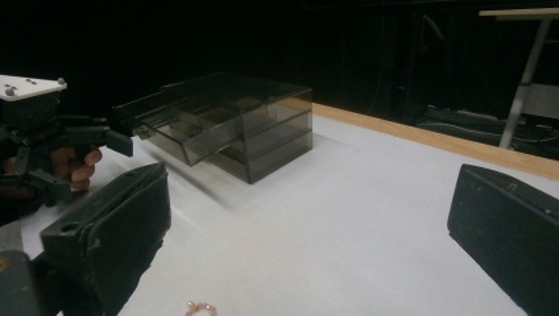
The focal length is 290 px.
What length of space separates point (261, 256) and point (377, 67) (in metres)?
1.53

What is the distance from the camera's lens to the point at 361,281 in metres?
0.25

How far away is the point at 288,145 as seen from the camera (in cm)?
42.5

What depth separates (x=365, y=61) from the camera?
1.58 meters

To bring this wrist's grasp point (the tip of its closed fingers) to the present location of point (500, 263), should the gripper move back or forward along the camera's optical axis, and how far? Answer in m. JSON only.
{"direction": "back", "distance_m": 0.040}

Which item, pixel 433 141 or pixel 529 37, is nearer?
pixel 433 141

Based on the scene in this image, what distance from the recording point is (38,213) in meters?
0.38

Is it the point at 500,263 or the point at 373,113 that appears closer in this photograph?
the point at 500,263

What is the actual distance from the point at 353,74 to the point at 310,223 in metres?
1.49

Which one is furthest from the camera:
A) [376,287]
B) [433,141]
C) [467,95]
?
[467,95]

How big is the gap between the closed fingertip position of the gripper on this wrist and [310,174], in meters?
0.30

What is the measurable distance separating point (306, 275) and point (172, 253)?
0.465ft

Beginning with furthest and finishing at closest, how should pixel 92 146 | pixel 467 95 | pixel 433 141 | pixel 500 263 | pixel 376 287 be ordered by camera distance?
pixel 467 95 > pixel 433 141 > pixel 92 146 > pixel 376 287 > pixel 500 263

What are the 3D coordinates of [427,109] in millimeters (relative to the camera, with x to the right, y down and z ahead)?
(1047, -337, 2008)

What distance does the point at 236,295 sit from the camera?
0.25 m

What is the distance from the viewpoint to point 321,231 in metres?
0.31

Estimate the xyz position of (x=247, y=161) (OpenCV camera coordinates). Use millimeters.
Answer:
(-42, 5, 377)

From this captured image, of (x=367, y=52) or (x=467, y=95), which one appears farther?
(x=467, y=95)

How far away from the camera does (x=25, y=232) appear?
1.126 feet

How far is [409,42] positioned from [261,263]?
1593 millimetres

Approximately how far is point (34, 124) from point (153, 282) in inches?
9.08

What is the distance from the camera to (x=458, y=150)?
439 millimetres

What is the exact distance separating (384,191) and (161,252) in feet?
0.88

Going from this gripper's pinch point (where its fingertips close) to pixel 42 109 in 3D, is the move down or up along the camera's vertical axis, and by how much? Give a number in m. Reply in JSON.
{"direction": "up", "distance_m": 0.061}

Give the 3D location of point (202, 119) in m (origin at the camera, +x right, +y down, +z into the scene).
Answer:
(-0.107, -0.054, 0.402)

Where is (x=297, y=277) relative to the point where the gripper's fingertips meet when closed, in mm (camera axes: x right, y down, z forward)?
(8, 102, 148)

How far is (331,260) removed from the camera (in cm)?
27.4
